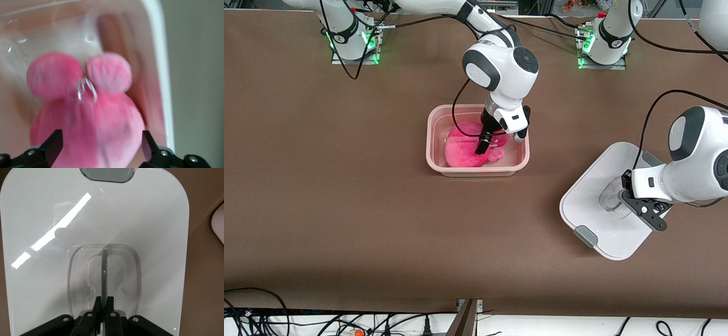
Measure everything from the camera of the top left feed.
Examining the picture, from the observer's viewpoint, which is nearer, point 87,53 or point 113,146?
point 113,146

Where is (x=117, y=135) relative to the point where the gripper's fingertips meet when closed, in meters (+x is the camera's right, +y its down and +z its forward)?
(0.018, 0.011, 0.023)

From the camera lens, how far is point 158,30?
0.278 m

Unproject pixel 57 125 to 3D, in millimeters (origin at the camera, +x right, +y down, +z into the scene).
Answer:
(-76, 56, 184)

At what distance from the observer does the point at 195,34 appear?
1.006 ft

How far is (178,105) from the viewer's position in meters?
0.369

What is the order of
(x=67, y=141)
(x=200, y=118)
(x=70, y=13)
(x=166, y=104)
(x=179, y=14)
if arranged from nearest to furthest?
(x=67, y=141) < (x=70, y=13) < (x=179, y=14) < (x=166, y=104) < (x=200, y=118)

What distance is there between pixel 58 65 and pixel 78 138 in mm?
101

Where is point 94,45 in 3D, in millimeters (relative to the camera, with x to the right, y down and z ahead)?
(-34, -74, 258)

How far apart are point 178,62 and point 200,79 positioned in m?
0.094

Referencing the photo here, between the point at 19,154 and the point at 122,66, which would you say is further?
the point at 19,154

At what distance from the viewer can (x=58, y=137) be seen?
0.457ft

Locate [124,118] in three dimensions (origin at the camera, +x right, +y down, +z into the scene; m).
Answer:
(0.017, 0.050, 0.197)

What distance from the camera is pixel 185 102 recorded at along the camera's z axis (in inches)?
14.68

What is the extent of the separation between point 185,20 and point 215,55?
137 mm

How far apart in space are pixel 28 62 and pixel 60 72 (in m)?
0.096

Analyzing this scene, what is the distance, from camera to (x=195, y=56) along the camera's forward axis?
12.91 inches

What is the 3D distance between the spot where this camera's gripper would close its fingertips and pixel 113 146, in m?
0.032

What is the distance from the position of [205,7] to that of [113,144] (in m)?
0.335

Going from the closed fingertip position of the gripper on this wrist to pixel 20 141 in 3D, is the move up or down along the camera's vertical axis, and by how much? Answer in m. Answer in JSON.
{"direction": "down", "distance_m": 0.058}

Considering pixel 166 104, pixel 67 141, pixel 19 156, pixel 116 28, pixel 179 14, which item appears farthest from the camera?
pixel 166 104

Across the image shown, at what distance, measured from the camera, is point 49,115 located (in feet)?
0.628

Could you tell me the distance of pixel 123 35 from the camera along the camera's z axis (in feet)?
0.868

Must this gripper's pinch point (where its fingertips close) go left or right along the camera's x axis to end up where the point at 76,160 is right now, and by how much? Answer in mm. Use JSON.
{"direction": "left", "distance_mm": 35}

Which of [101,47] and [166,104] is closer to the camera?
[101,47]

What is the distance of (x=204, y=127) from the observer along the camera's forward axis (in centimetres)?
43.3

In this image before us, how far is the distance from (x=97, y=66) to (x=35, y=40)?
0.419 ft
